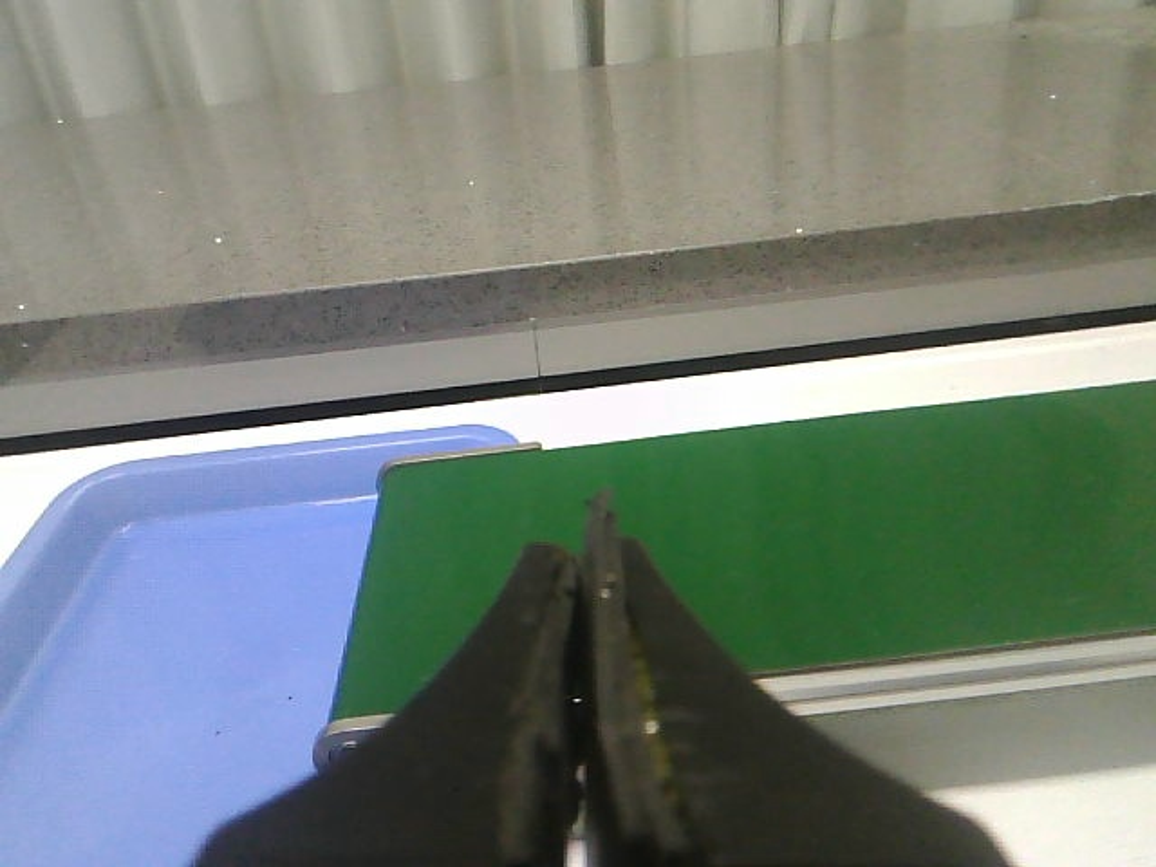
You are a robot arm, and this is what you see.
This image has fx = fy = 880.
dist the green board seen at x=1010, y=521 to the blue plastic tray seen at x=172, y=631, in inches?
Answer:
Approx. 15.4 inches
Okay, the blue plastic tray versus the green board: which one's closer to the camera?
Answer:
The green board
